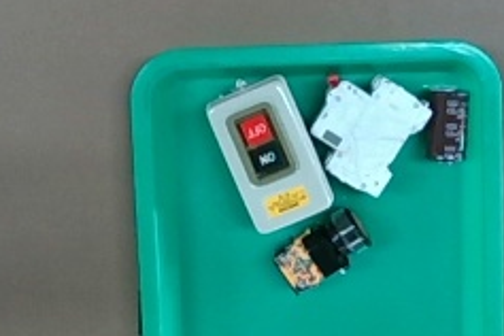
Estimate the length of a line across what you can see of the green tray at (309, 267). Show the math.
Real span ≈ 26.4 cm
Edges: (141, 273), (502, 261)
Apparent span = √((502 − 141)² + (273 − 261)²) = 361 px
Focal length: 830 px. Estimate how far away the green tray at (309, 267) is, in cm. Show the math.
Distance = focal length × real span ÷ apparent span = 830 × 26.4 ÷ 361 = 60.7 cm
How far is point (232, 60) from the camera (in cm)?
59.0
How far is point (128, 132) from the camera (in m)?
0.609
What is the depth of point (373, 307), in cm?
62.4
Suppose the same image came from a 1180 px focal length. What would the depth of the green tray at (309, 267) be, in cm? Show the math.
Distance = focal length × real span ÷ apparent span = 1180 × 26.4 ÷ 361 = 86.3 cm
